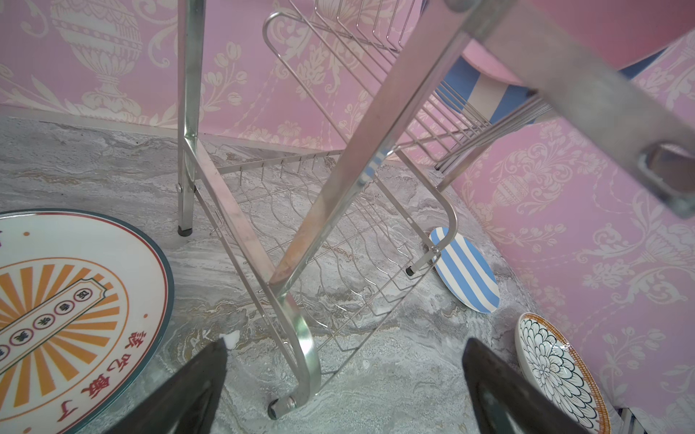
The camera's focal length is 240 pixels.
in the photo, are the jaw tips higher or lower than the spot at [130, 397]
In the photo, the jaw tips appear higher than the spot at [130, 397].
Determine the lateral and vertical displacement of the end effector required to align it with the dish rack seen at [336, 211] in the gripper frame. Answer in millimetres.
It's 4 millimetres left and 39 millimetres up in the gripper's frame.
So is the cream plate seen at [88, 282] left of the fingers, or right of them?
It's left for the cream plate seen at [88, 282].
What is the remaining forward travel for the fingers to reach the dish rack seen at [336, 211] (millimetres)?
36 millimetres from the fingertips.
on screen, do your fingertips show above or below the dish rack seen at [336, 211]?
The fingertips appear below the dish rack seen at [336, 211] in the picture.
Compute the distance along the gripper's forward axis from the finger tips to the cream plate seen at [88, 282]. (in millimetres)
About 123 millimetres.
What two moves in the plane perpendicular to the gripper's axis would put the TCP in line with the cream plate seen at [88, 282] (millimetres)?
It's 253 millimetres left and 77 millimetres down.
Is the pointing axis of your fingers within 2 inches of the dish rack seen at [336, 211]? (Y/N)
Y
